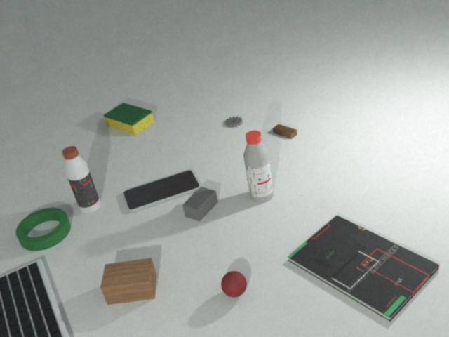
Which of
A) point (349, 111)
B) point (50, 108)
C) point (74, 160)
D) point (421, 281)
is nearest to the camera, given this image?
point (421, 281)

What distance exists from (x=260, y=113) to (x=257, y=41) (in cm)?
47.3

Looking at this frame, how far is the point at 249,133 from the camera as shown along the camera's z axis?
1.023 m

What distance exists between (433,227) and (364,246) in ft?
0.440

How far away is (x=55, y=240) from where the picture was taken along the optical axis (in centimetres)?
106.5

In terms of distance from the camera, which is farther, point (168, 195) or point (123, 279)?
point (168, 195)

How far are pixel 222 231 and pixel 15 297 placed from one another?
387 mm

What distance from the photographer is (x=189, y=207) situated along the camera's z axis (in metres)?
1.055

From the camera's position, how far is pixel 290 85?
58.04 inches

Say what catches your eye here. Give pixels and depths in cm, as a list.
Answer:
- book (364, 266): 89.3 cm

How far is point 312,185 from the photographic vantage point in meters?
1.102

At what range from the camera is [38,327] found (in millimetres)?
880

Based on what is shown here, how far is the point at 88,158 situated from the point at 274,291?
0.640m

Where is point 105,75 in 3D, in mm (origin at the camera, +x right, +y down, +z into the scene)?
(-377, -295, 1715)

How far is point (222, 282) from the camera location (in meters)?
0.880

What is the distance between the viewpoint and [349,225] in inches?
38.55

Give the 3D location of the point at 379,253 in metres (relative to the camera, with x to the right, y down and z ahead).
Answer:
(0.261, 0.144, 0.911)

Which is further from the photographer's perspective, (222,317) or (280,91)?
(280,91)
